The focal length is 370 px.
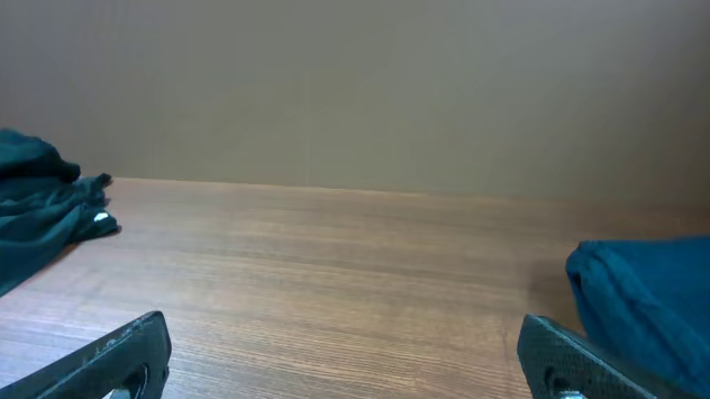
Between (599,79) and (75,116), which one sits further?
(75,116)

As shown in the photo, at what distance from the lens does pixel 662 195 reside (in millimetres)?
557

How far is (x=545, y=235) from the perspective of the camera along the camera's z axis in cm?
48.9

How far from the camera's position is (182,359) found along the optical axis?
0.32m

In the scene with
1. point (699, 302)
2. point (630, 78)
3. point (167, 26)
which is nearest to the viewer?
point (699, 302)

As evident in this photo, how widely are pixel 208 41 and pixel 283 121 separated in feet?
0.57

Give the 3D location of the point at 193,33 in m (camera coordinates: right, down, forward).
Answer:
(-0.260, -0.268, 0.581)

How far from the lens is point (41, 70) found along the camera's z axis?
0.67 meters

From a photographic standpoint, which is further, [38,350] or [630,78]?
[630,78]

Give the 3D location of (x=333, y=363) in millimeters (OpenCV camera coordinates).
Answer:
(-19, 141, 313)

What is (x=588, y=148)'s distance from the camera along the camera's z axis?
1.801 feet

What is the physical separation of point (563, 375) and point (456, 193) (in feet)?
1.82

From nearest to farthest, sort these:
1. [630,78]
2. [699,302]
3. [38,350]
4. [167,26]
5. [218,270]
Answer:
1. [699,302]
2. [38,350]
3. [218,270]
4. [630,78]
5. [167,26]

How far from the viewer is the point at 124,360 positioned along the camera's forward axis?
7.4 cm

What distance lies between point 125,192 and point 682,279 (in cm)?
78.8

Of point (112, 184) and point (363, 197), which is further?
point (112, 184)

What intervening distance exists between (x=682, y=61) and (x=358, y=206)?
0.48 metres

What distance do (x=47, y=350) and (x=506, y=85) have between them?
2.047 feet

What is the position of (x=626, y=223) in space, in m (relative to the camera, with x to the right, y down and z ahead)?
(0.385, 0.033, 0.514)

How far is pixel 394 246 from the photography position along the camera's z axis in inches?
18.79

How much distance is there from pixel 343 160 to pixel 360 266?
9.67 inches

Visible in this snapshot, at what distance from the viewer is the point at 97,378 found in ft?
0.22

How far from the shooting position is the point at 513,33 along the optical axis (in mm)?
498
